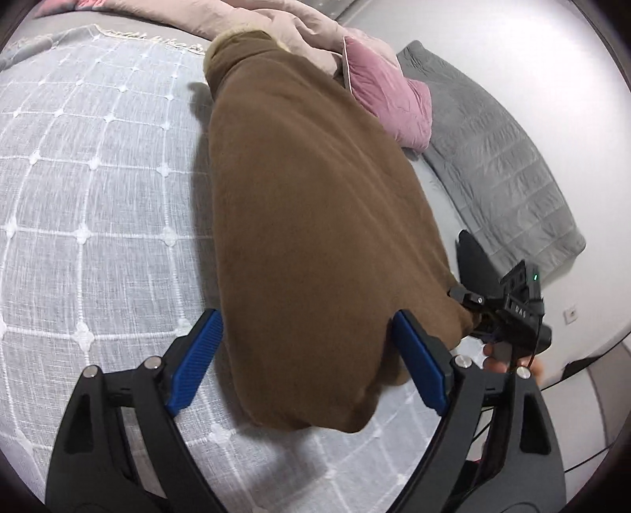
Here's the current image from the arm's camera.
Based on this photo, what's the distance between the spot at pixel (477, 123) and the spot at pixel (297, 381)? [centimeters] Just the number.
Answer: 153.4
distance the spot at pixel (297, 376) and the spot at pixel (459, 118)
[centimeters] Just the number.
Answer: 155.4
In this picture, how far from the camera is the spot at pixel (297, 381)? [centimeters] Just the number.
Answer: 10.5
